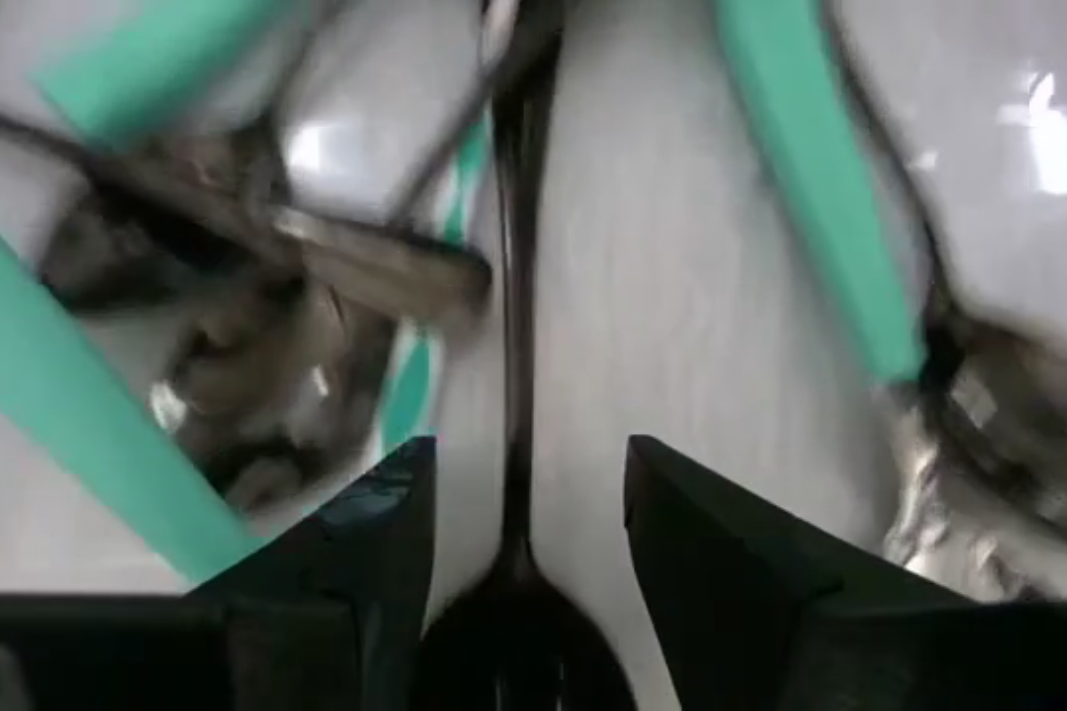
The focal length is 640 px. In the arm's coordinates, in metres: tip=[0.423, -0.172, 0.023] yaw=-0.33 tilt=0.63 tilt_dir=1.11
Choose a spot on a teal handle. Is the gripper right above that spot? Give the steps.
Teal handle: at (773, 40)
Where the gripper would land: (510, 481)
Error right in the picture ≈ 0.058 m
Error up in the picture ≈ 0.095 m
Picture right, in the arm's axes = (cos(yaw), sin(yaw)) = (cos(-0.33), sin(-0.33)) = (0.946, -0.324)
Picture up, in the arm's axes = (-sin(yaw), cos(yaw)) = (0.324, 0.946)
Move = error right × picture right + error up × picture up = 0.058 × (0.946, -0.324) + 0.095 × (0.324, 0.946) = (0.086, 0.071) m
New position = tip + move = (0.423, -0.172) + (0.086, 0.071) = (0.509, -0.101) m
Length of the move = √(0.086² + 0.071²) = 0.112 m
Lined up (within 0.02 m)? 0.112 ≥ 0.02, so no
